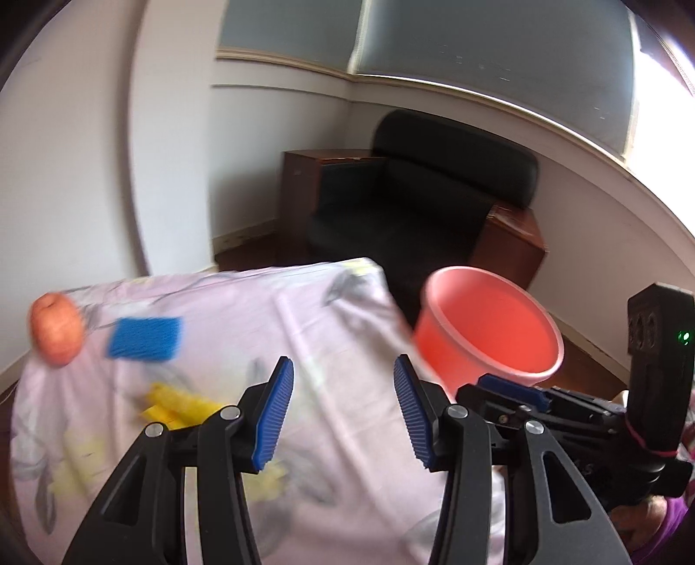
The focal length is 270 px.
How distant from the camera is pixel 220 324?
277mm

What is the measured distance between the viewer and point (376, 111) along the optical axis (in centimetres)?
129.7

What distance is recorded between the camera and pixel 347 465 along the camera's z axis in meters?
0.185

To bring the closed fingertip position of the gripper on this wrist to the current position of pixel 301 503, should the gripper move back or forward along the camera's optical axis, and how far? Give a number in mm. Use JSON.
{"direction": "forward", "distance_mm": 23}

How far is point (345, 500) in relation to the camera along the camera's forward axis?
160 mm

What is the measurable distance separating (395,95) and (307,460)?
5.191ft

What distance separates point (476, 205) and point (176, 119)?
1135 mm

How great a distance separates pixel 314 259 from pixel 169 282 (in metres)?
0.661

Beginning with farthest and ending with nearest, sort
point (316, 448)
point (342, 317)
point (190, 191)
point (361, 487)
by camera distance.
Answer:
point (190, 191) → point (342, 317) → point (316, 448) → point (361, 487)

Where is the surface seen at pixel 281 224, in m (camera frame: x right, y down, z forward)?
(-0.256, -0.278, 1.017)

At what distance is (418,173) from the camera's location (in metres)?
1.066

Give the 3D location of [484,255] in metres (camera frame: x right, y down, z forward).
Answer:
(0.354, -0.100, 0.615)

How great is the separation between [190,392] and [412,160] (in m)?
1.214

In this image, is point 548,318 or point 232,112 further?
point 232,112

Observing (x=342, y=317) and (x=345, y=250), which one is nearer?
(x=342, y=317)

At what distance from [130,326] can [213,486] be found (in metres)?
0.280

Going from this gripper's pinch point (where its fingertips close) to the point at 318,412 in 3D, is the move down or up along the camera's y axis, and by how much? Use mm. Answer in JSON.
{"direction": "down", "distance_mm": 69}

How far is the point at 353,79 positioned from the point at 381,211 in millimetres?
957

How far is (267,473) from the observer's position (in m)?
0.168

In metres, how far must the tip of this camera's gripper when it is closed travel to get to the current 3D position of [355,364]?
0.145

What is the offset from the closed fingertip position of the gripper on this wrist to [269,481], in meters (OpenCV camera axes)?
(-0.058, 0.108, 0.033)

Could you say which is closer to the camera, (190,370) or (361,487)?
(361,487)

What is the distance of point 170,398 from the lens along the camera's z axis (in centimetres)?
17.5

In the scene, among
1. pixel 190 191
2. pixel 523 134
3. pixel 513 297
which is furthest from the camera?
pixel 523 134

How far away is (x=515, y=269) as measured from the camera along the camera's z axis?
0.579 meters

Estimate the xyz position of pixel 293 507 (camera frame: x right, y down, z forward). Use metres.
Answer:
(-0.038, 0.157, 0.149)

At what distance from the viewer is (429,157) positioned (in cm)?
104.9
